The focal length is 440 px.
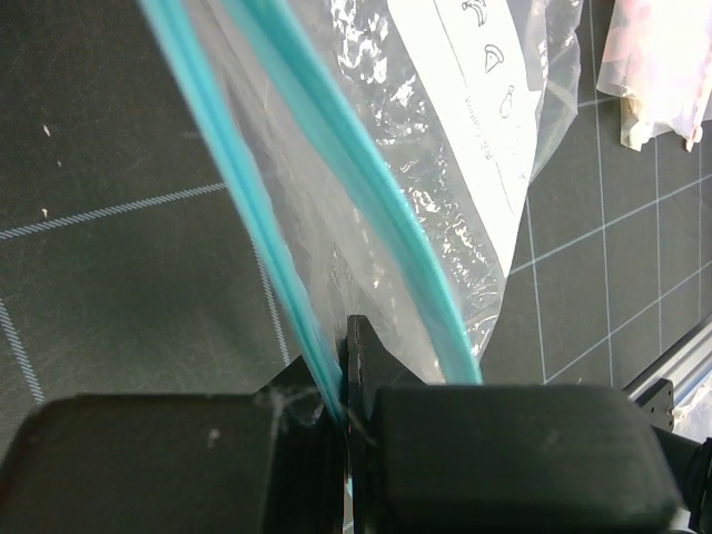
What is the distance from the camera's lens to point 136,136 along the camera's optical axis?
0.599 feet

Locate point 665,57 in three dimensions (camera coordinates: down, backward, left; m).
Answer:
(-0.189, -0.385, -0.275)

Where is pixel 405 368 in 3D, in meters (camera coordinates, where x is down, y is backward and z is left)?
(0.021, -0.094, -0.010)

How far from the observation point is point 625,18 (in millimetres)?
316

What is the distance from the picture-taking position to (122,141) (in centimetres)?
18.0

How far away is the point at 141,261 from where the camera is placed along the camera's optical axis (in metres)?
0.19

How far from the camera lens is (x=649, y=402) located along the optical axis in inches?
18.09

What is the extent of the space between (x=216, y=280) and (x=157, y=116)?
77 mm

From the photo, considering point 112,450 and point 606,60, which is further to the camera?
point 606,60

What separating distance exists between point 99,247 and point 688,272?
0.59 metres

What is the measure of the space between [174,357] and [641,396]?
1.564 feet

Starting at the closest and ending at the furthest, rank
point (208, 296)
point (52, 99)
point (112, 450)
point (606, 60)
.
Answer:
point (112, 450), point (52, 99), point (208, 296), point (606, 60)

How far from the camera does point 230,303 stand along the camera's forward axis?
0.21 m

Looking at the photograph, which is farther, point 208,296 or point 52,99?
point 208,296

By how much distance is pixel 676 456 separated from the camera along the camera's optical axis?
15.28 inches

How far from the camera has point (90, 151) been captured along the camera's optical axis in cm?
17.4

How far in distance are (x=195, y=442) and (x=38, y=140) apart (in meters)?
0.18

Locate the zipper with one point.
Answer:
(250,211)
